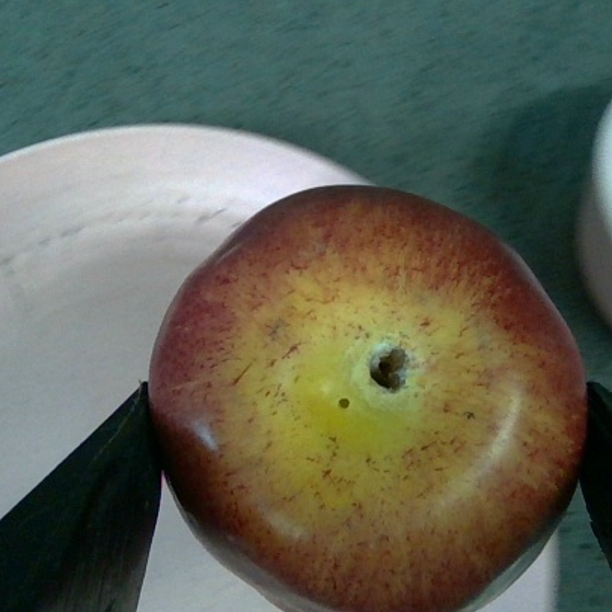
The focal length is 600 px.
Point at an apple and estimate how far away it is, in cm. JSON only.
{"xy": [367, 392], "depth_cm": 8.3}
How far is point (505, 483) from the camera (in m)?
0.080
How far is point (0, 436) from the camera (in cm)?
18.4
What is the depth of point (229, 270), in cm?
9.3
